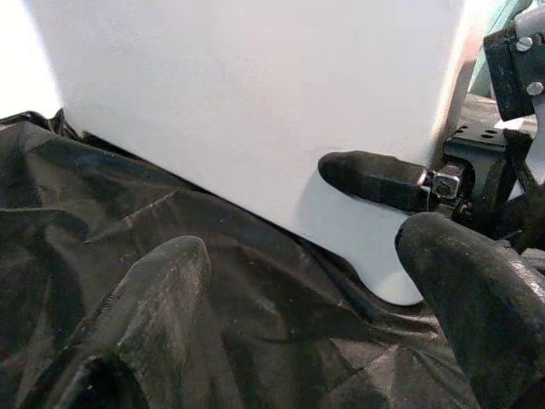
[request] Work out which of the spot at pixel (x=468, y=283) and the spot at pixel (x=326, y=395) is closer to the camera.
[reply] the spot at pixel (x=468, y=283)
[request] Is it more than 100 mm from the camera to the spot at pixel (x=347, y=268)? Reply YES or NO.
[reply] YES
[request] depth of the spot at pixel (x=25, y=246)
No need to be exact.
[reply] roughly 245 mm
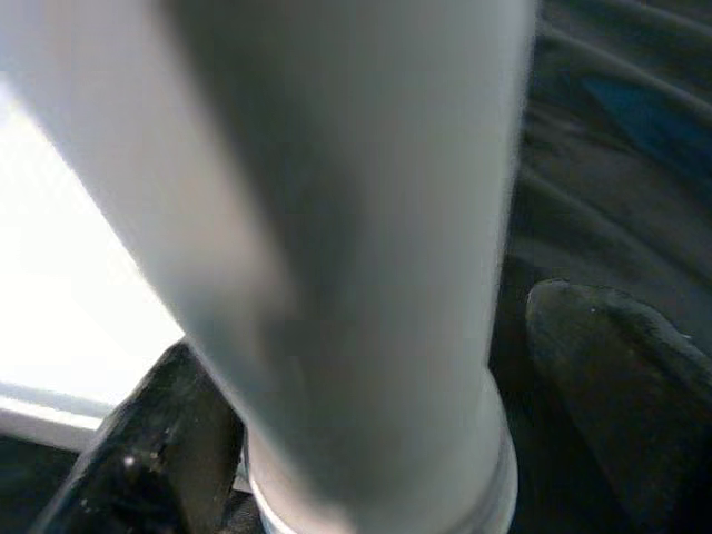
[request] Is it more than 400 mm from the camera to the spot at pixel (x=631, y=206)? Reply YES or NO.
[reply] NO
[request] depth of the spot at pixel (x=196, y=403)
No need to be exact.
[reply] roughly 70 mm
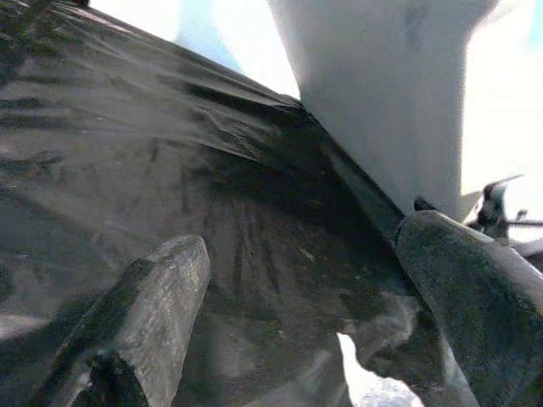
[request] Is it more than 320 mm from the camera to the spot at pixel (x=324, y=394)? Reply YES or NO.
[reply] NO
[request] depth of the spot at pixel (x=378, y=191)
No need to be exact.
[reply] roughly 397 mm
